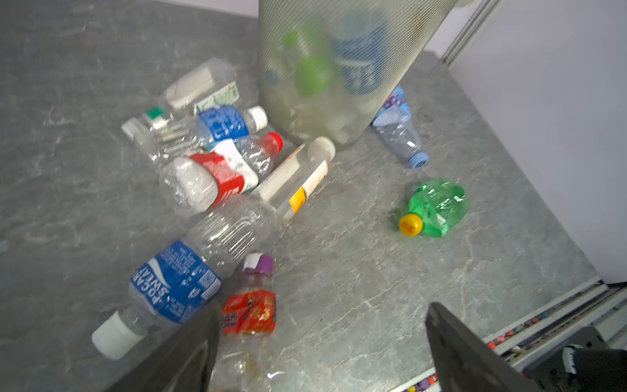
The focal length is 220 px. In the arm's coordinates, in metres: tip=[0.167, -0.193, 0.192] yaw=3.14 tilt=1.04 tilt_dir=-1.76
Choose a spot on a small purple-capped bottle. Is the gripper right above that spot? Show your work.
Small purple-capped bottle: pixel (250, 305)
Where the gripper would land: (270, 329)
Error right in the picture ≈ -0.020 m
Error up in the picture ≈ 0.018 m
Picture right, in the arm's axes = (cos(yaw), sin(yaw)) = (cos(3.14), sin(3.14)) = (-1.000, 0.002)
Picture up, in the arm's axes = (-sin(yaw), cos(yaw)) = (-0.002, -1.000)
Move = error right × picture right + error up × picture up = -0.020 × (-1.000, 0.002) + 0.018 × (-0.002, -1.000) = (0.020, -0.018) m
Target = tip + move = (0.167, -0.193) + (0.020, -0.018) = (0.187, -0.211) m
Distance to move = √(0.020² + (-0.018)²) = 0.027 m
Lined up (within 0.02 m)? 0.027 ≥ 0.02, so no
